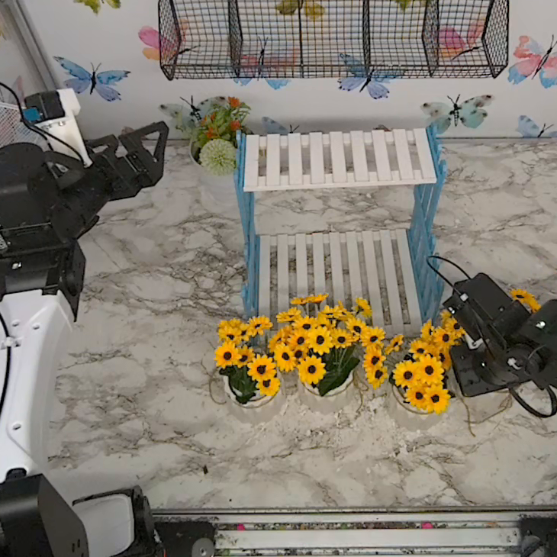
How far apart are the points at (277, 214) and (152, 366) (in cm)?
36.0
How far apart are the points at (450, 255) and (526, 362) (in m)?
0.476
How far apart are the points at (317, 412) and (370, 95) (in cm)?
63.0
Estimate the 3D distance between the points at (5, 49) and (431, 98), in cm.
81.0
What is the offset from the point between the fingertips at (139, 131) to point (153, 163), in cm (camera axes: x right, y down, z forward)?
3.5, 4.5, -5.5
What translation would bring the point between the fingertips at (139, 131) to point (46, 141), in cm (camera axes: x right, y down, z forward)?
-6.6, 2.4, -11.4
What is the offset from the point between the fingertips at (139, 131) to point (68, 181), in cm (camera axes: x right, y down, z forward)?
-4.4, 6.7, -10.8
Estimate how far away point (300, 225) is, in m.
1.103
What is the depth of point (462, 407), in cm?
87.9
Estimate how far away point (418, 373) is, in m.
0.725
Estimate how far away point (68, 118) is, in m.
0.644
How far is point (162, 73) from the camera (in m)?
0.927
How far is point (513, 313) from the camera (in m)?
0.655
